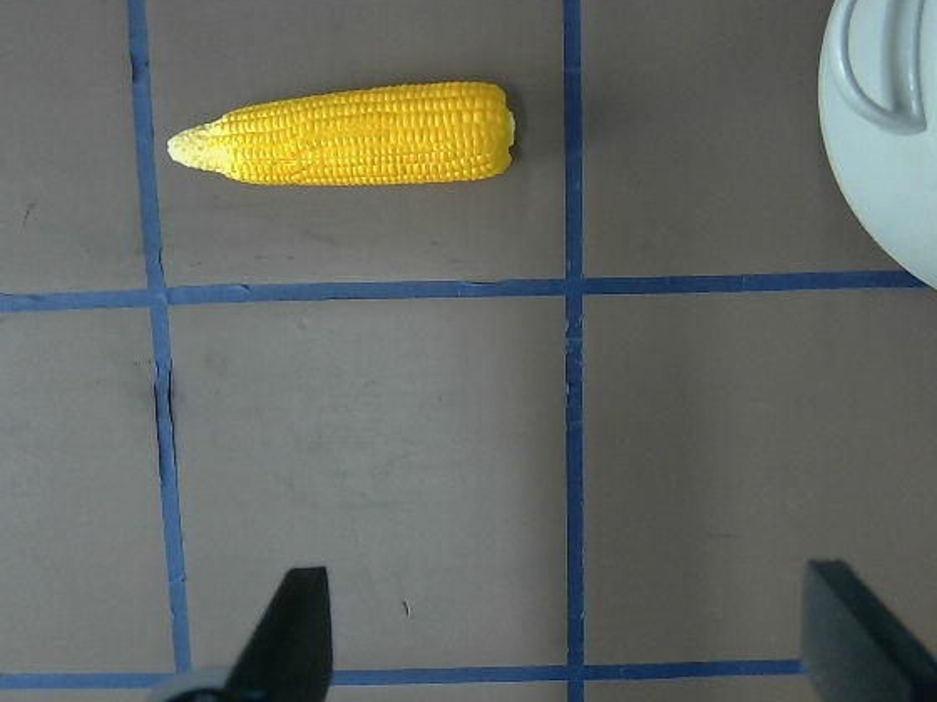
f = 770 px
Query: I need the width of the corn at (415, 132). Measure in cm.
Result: 4.6 cm
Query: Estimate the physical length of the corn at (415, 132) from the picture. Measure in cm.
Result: 18.2 cm
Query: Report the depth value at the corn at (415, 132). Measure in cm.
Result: 39.3 cm
